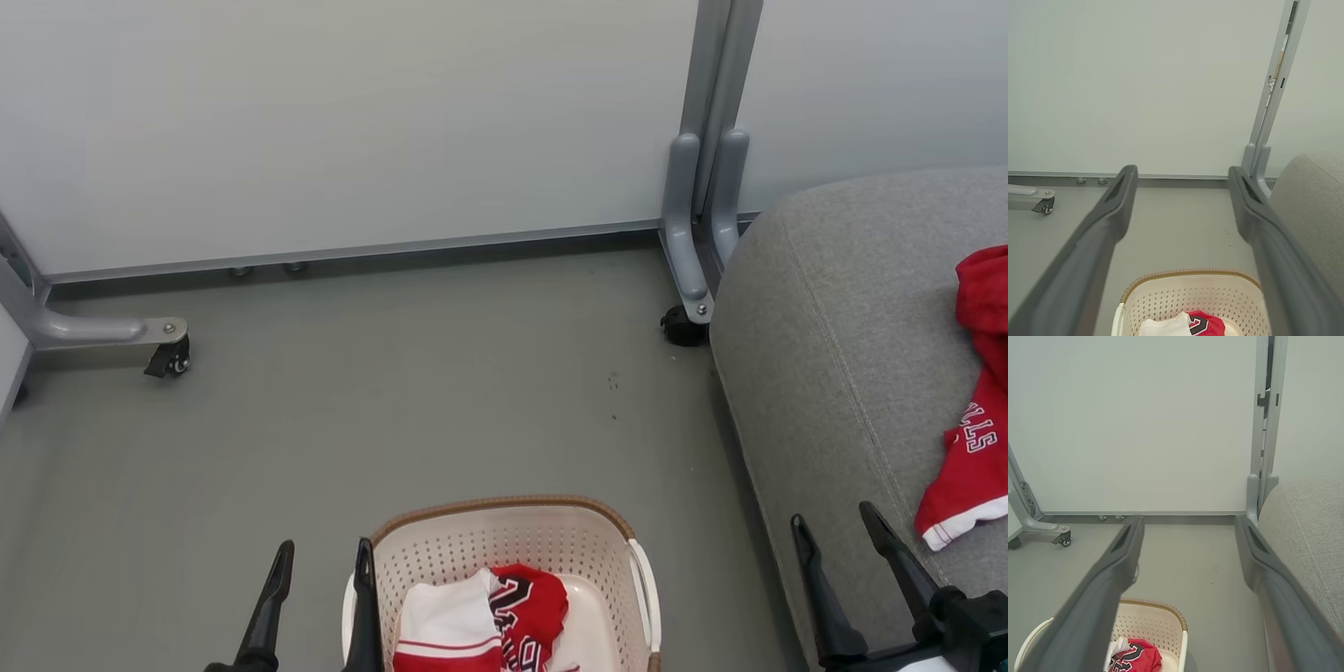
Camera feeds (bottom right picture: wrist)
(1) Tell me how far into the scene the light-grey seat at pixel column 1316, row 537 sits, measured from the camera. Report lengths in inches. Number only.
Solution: 13.7
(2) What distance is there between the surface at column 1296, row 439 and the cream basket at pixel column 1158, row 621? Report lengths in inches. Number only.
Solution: 27.1
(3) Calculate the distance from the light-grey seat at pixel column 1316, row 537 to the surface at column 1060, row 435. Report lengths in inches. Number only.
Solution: 35.8
